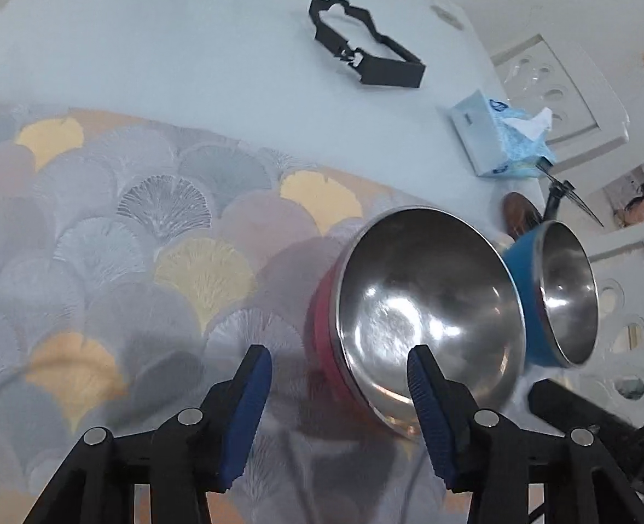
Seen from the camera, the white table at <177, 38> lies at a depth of 233 millimeters.
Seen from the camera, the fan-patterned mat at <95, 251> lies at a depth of 150 millimeters.
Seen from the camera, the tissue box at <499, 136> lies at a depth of 292 millimeters.
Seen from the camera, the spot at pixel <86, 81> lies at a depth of 185 millimeters.
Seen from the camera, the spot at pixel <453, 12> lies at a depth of 553 millimeters.
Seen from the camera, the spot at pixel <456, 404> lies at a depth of 82 millimeters.
